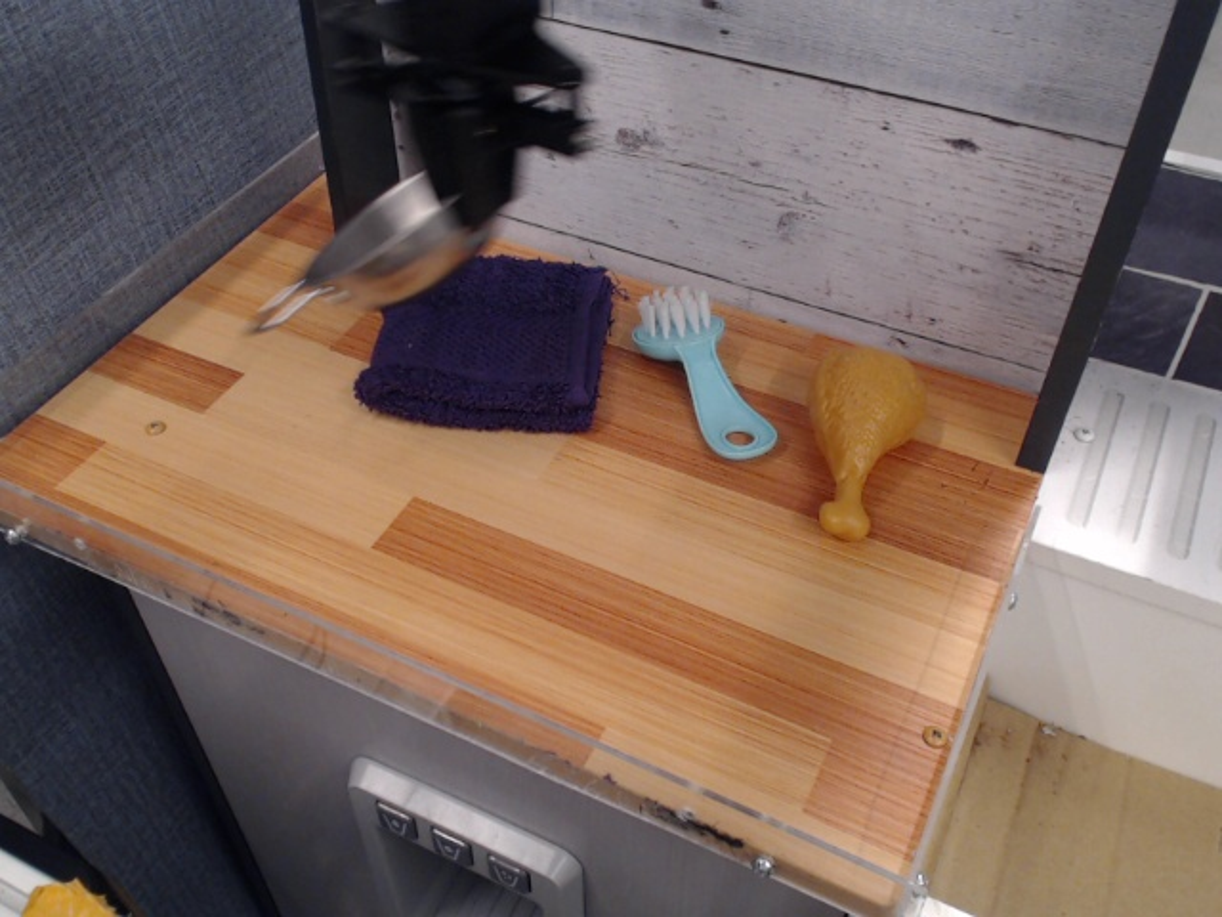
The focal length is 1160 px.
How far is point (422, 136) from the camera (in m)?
0.401
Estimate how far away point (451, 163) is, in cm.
39.9
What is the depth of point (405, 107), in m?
0.394
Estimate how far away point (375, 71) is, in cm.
40.8
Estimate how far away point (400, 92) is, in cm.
39.2
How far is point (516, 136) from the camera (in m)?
0.387
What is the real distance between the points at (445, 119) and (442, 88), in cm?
1.8
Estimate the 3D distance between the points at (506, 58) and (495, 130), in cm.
2.6
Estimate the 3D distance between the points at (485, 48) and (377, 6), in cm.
5.3
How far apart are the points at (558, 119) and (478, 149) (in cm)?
3.2
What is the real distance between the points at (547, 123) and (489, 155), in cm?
2.6
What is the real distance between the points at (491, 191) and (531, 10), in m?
0.063
